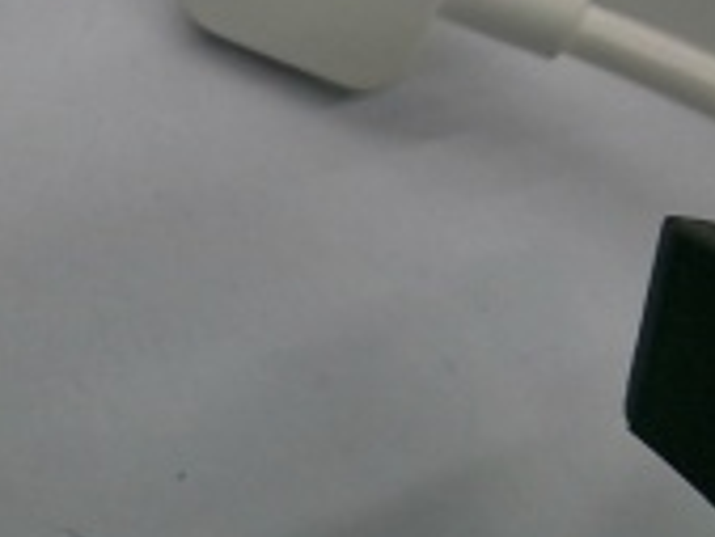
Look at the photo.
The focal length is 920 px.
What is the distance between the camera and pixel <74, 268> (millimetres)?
121 mm.

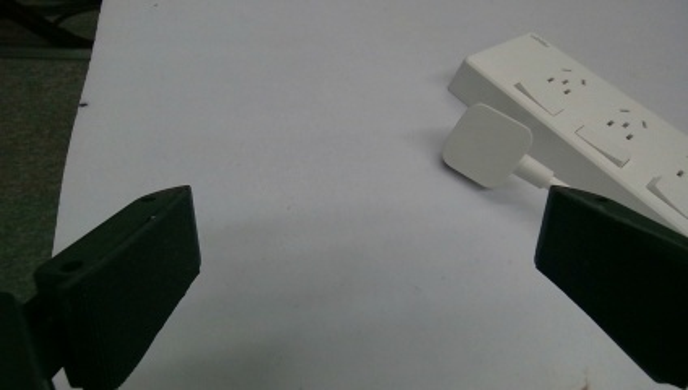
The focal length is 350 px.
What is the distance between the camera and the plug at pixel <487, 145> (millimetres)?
178 mm.

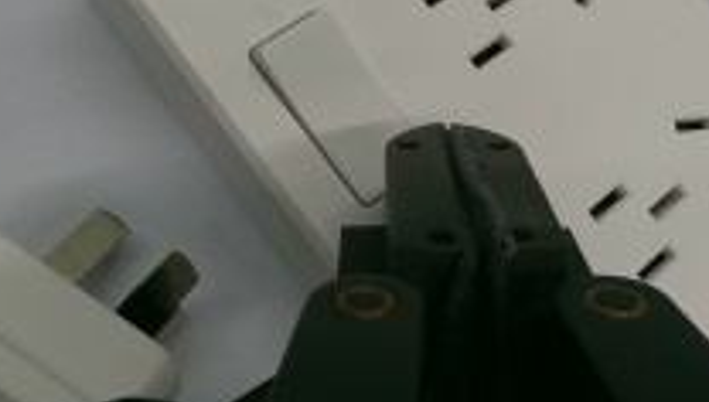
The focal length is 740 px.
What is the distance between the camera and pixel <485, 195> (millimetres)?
84 mm.

